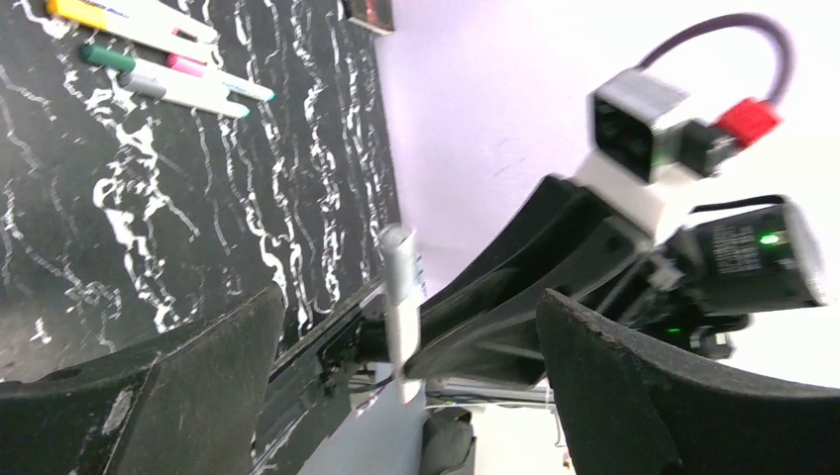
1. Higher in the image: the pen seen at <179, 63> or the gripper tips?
The pen seen at <179, 63>.
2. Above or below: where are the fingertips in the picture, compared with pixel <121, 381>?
Above.
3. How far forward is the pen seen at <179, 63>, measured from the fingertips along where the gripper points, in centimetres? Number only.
25.2
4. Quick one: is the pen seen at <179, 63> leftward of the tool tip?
Yes.
